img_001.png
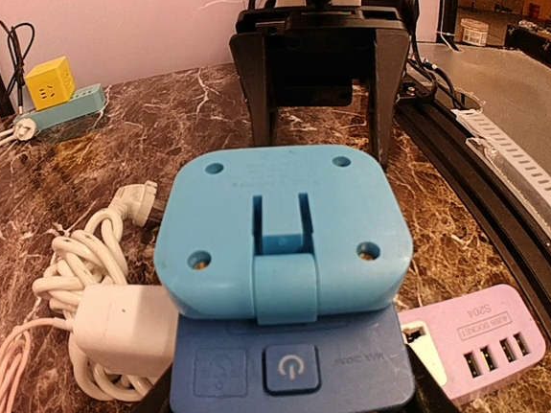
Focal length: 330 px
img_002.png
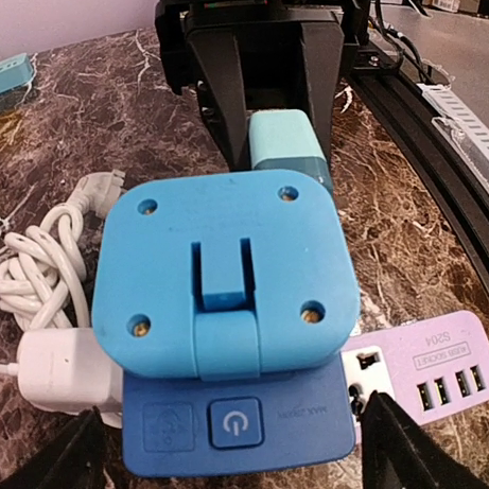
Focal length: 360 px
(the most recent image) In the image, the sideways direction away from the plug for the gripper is right.
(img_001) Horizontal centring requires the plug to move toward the right.
